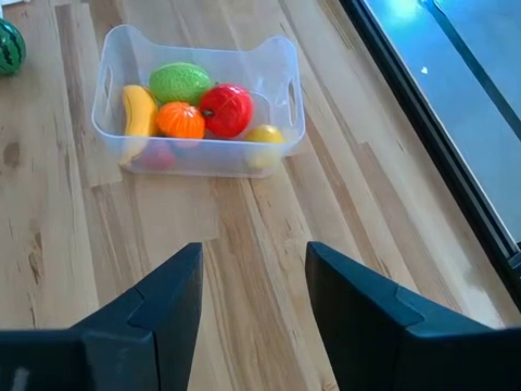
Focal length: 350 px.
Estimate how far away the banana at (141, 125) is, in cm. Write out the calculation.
Real span ≈ 3.3 cm
Endpoints: (125, 124), (156, 126)
Span in pixels = √((156 - 125)² + (126 - 124)²) = 31 px
Distance from the camera = focal length · real span / span in pixels = 350 · 3.3 / 31 = 37.3 cm
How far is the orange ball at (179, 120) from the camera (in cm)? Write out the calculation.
Real span ≈ 5.2 cm
Endpoints: (155, 120), (204, 120)
Span in pixels = 204 - 155 = 49 px
Distance from the camera = focal length · real span / span in pixels = 350 · 5.2 / 49 = 37.1 cm
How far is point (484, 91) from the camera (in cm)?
165.3
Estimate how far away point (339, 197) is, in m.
0.399
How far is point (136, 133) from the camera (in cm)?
37.1
